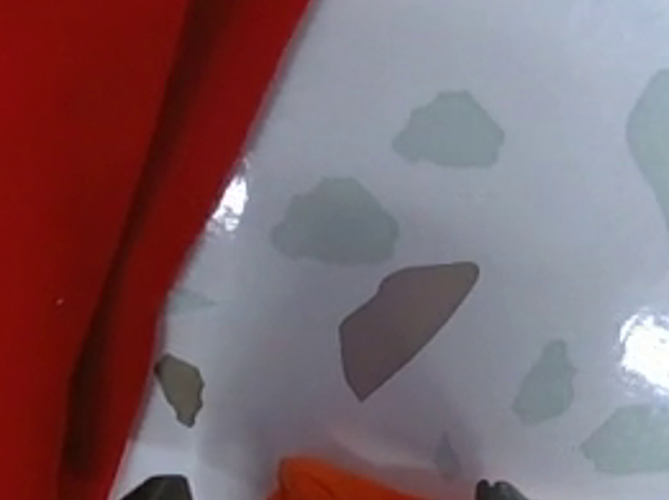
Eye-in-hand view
In this picture, how far from the camera is point column 193, row 165? Roughly is fine.
about 0.14 m
As seen in the photo, which lies farther from the camera: point column 70, row 14 or point column 247, row 262?
point column 247, row 262
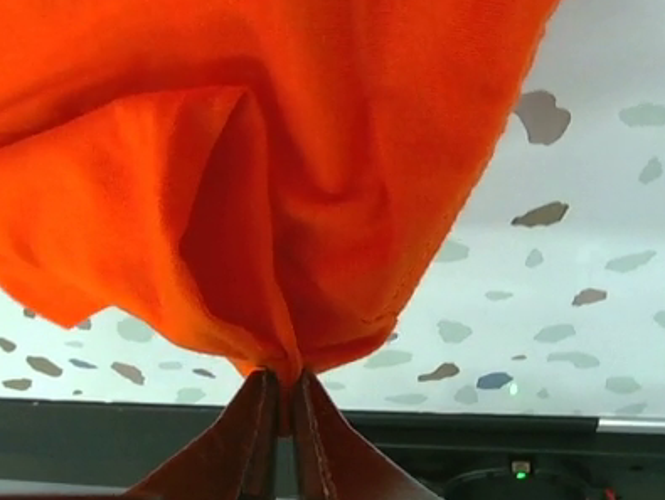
In this picture, how far from the camera is point column 364, row 59? Roughly is fine.
about 0.15 m
As seen in the photo, which lies farther from the camera: point column 418, row 191 or point column 468, row 270?
point column 468, row 270
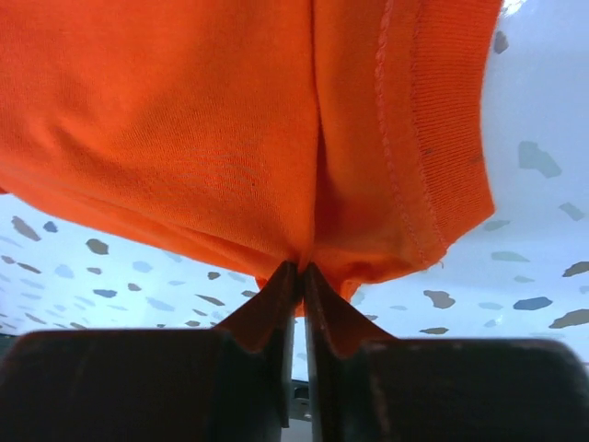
In this picture, how far from the camera is point column 174, row 156? Roughly is fine.
about 0.12 m
As seen in the photo, which lies farther from the camera: point column 144, row 317 or point column 282, row 145?
point column 144, row 317
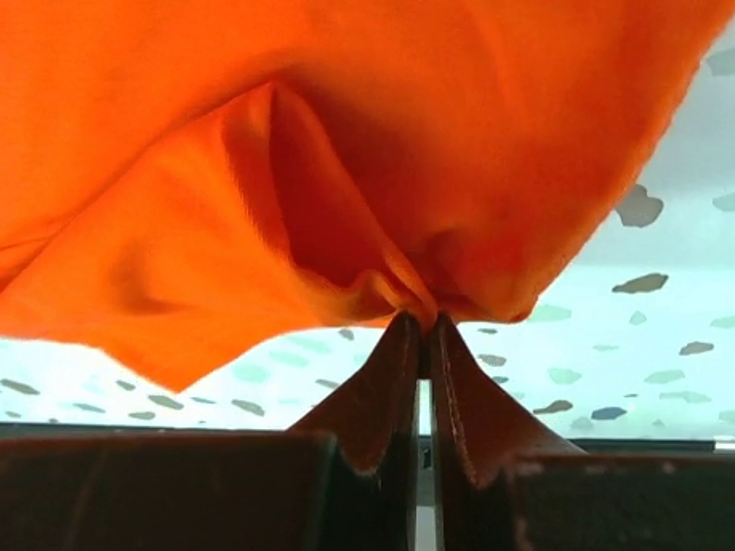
In this picture, how far from the camera is point column 77, row 7? Roughly is fine.
about 0.12 m
As seen in the photo, which lies farther from the camera: point column 167, row 77 or point column 473, row 319?
point column 473, row 319
